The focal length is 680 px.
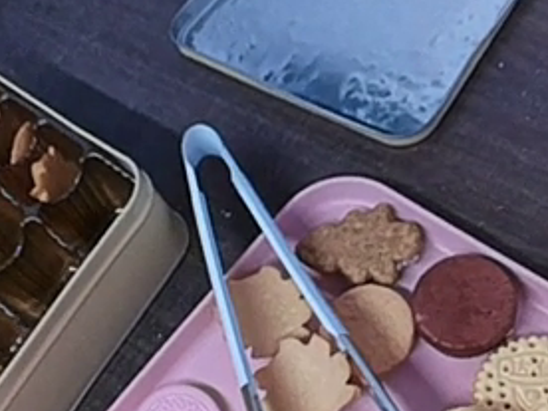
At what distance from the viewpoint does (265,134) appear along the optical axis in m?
0.365

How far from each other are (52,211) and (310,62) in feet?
0.540

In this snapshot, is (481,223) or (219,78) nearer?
(481,223)

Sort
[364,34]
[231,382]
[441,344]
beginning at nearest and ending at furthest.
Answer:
[441,344], [231,382], [364,34]

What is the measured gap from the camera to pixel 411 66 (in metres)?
0.356

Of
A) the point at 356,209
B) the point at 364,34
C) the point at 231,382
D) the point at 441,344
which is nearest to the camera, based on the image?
the point at 441,344

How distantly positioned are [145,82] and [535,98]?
231mm

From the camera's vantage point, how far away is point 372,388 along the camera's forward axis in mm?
267

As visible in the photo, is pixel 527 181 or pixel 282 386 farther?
pixel 527 181

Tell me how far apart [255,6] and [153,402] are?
245mm

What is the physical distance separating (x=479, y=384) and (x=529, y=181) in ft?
0.348

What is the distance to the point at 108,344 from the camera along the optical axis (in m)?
0.317

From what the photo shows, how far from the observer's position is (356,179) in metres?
0.318

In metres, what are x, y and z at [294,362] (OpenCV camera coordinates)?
(0.008, 0.066, 0.278)

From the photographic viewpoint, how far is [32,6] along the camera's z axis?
48.7cm

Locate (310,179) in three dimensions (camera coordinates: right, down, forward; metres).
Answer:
(0.019, -0.013, 0.342)

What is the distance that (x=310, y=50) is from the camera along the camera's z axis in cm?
38.0

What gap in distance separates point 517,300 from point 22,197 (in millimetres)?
244

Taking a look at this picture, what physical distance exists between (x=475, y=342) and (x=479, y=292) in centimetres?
2.2

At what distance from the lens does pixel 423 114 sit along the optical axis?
1.116 feet

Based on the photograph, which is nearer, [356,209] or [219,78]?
[356,209]

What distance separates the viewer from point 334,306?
0.966ft

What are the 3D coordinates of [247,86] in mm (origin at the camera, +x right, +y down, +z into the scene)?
(-16, -68, 384)
